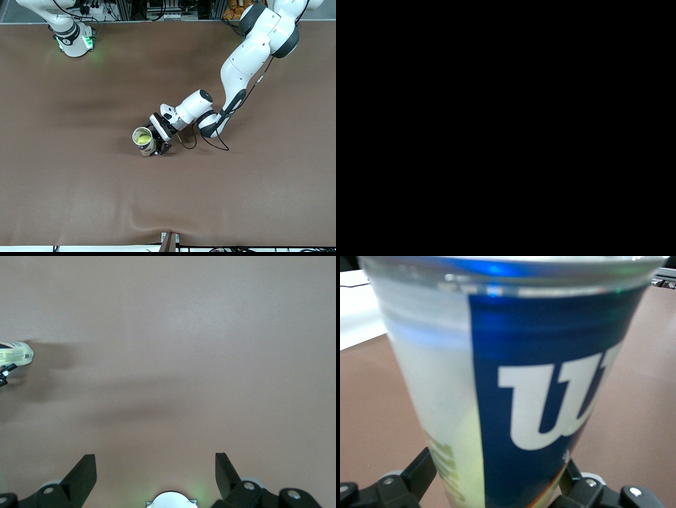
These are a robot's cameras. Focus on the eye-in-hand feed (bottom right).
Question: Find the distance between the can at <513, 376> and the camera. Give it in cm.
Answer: 7 cm

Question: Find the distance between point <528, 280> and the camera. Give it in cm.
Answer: 7 cm

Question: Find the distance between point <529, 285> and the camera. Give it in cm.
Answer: 7 cm

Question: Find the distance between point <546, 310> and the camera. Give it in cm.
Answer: 7 cm

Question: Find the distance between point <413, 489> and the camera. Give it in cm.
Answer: 12 cm

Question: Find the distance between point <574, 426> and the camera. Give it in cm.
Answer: 10 cm

